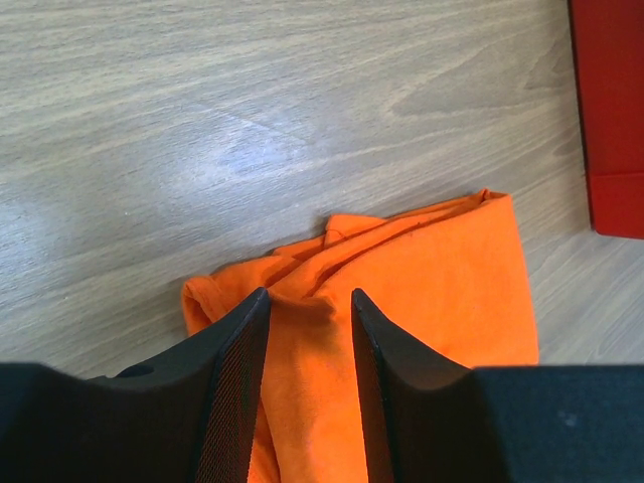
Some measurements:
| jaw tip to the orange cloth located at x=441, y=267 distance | 10.4 cm. |
